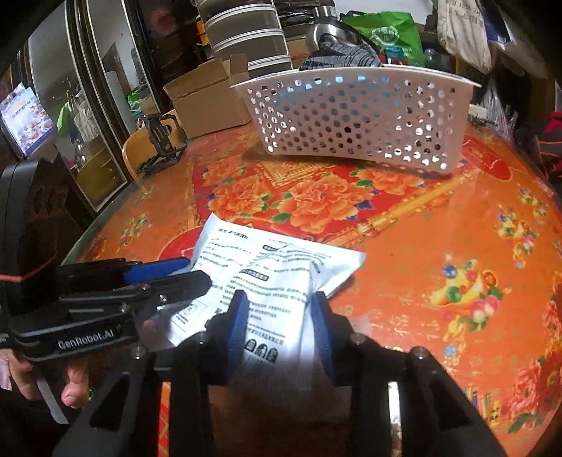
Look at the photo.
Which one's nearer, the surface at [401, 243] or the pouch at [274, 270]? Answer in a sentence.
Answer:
Of the surface at [401, 243] and the pouch at [274, 270], the shallower in depth is the pouch at [274, 270].
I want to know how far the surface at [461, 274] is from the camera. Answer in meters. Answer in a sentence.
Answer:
The surface at [461, 274] lies at roughly 0.120 m from the camera.
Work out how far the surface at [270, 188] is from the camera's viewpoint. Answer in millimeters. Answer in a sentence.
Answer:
The distance from the camera to the surface at [270, 188] is 252 mm.
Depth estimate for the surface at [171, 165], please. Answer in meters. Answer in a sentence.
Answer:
The camera is separated from the surface at [171, 165] by 0.431 m.
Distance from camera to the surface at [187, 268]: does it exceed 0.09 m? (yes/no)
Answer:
Yes
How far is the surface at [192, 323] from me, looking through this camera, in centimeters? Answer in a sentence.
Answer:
Along the camera's viewing axis, the surface at [192, 323] is 12.9 cm out.
